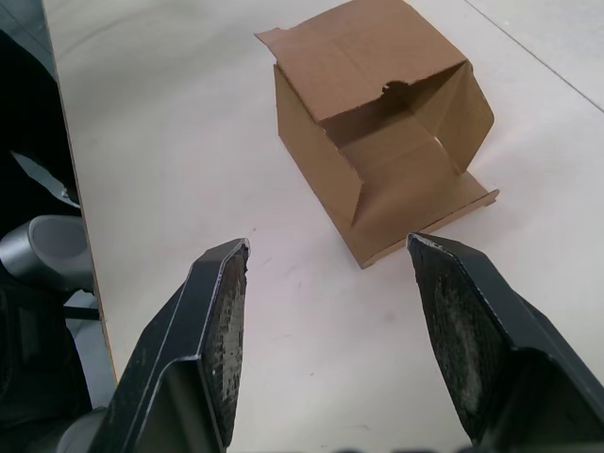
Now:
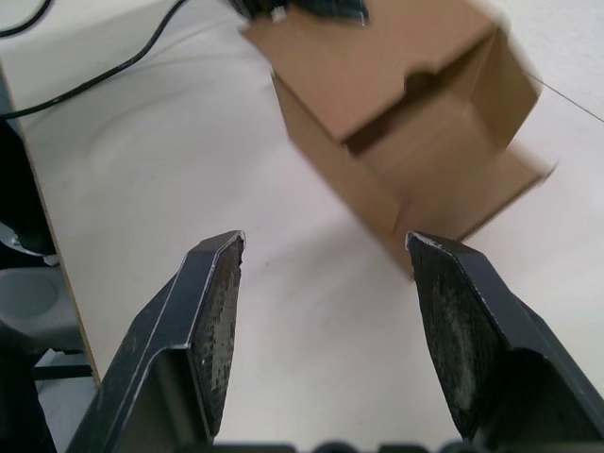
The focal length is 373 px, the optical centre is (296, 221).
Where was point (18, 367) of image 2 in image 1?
[51, 300]
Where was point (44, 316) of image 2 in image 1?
[75, 259]
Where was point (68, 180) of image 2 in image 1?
[95, 141]
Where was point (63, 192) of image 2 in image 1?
[90, 151]
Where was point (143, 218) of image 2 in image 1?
[154, 180]
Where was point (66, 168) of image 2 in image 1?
[94, 129]
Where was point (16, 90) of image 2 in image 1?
[60, 54]
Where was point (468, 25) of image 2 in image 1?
moved
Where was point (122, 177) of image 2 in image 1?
[140, 142]
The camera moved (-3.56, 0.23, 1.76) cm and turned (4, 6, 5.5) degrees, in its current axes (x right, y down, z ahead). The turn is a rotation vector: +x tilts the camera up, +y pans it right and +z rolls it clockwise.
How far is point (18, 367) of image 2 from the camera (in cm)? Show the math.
Match in image 1: (51, 300)
Lens distortion: small
Corrected for the turn = (51, 300) rotated by (-4, -6, -5.5) degrees = (-4, 363)
Disparity in x = -4 - 18 = -22 px
Pixels from centre = -4 - 296 = -300 px
Depth = (focal length × move right - pixels from centre × move ahead) / disparity = (373 × (-3.56) - (-300) × 1.76) / (-22) = (-1327.88 - (-528)) / (-22) = -799.88 / (-22) = 36.4 cm
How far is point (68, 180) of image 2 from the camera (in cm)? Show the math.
Match in image 1: (95, 141)
Lens distortion: small
Corrected for the turn = (95, 141) rotated by (-4, -6, -5.5) degrees = (38, 186)
Disparity in x = 38 - 68 = -30 px
Pixels from centre = 38 - 296 = -258 px
Depth = (focal length × move right - pixels from centre × move ahead) / disparity = (373 × (-3.56) - (-258) × 1.76) / (-30) = (-1327.88 - (-454.08)) / (-30) = -873.8 / (-30) = 29.1 cm
